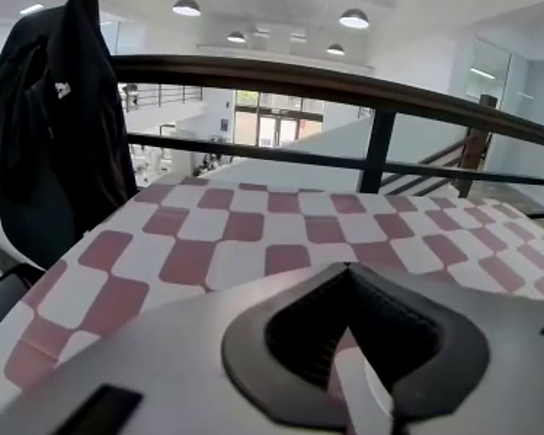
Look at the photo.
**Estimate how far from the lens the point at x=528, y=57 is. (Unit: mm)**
1224 millimeters

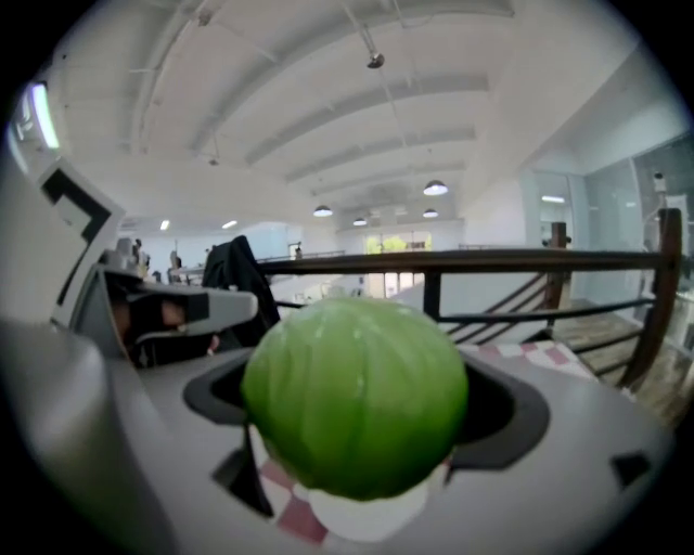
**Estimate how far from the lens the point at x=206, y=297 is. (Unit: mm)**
84 millimeters

